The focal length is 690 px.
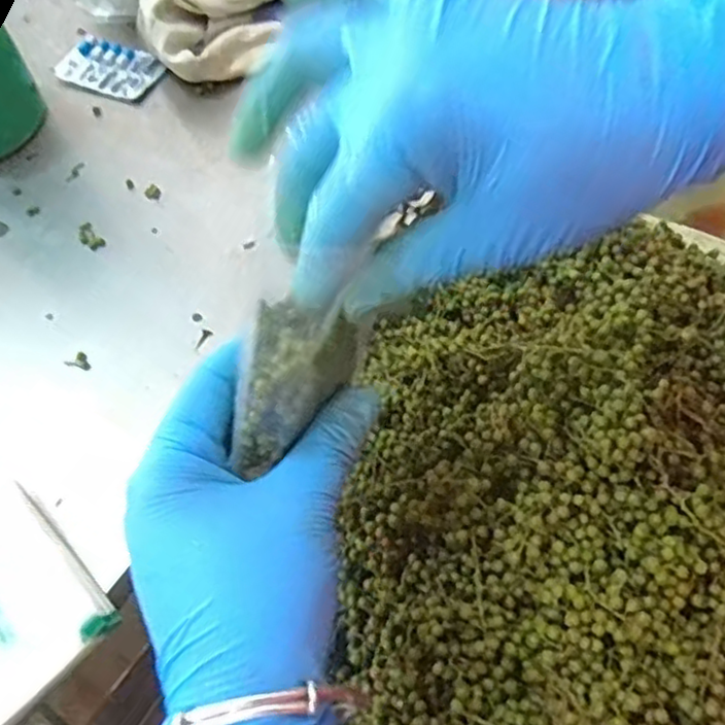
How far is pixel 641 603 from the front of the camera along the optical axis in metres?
0.26

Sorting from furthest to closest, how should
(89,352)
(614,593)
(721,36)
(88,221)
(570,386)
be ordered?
(88,221) > (89,352) > (570,386) > (614,593) > (721,36)

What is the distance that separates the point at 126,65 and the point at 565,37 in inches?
19.04

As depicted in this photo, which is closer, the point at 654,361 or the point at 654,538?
the point at 654,538

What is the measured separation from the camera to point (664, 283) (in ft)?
1.12

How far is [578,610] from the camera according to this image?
25.9 cm

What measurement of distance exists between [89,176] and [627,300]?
0.38 m

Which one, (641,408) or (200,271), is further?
(200,271)

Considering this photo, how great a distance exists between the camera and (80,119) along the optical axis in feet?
1.76

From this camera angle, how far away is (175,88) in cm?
54.8

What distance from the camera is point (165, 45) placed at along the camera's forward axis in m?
0.52

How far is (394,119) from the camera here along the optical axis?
170 millimetres

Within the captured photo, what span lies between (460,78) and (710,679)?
0.742ft

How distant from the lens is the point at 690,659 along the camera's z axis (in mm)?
254

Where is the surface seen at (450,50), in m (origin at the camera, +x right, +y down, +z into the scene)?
(0.022, -0.078, 0.172)

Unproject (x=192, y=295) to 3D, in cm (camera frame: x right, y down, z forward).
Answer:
(-10.7, -4.3, 43.4)

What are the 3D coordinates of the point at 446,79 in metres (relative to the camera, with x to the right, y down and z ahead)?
(0.020, -0.069, 0.167)

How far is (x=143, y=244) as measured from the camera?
1.516ft

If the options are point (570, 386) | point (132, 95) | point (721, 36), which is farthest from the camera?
point (132, 95)

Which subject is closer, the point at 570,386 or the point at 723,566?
the point at 723,566

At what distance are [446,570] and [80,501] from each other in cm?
20.4

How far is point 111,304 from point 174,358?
63mm

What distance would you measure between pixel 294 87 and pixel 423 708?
24.1 cm
